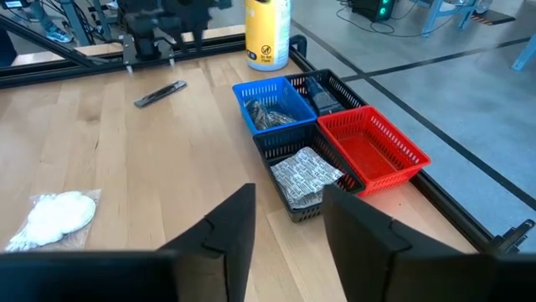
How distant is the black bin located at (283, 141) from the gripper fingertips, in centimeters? I estimate 35.3 cm.
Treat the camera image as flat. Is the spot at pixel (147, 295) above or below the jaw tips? The spot at pixel (147, 295) appears below the jaw tips in the camera image.
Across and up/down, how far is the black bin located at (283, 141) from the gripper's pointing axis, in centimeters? The gripper should go 1.8 cm right and 9.1 cm down.
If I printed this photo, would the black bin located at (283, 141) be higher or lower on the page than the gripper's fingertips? In the photo, the black bin located at (283, 141) appears higher than the gripper's fingertips.
